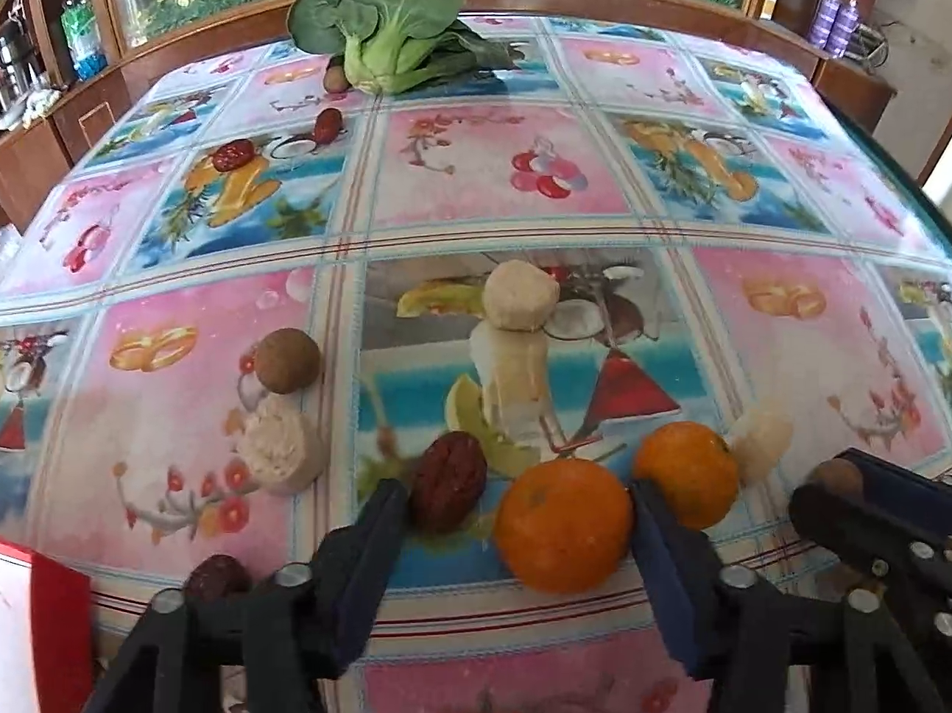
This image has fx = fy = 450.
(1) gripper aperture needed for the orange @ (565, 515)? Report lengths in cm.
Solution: 3.4 centimeters
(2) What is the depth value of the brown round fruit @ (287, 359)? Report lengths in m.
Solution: 0.133 meters
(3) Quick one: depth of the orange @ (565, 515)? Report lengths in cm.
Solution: 10.2 centimeters
